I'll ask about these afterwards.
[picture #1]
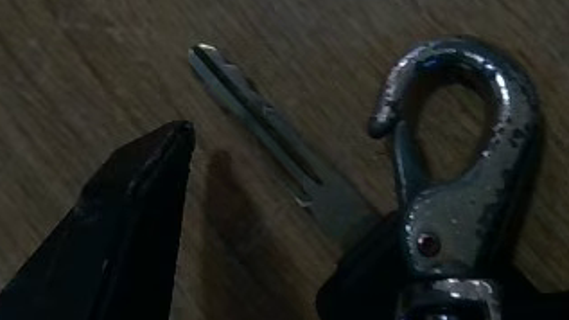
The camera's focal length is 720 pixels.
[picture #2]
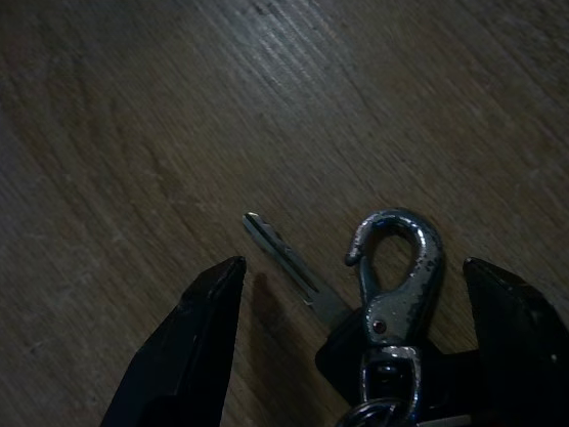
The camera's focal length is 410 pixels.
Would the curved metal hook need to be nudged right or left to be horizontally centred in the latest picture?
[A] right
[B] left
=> B
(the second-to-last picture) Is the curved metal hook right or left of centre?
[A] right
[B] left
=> A
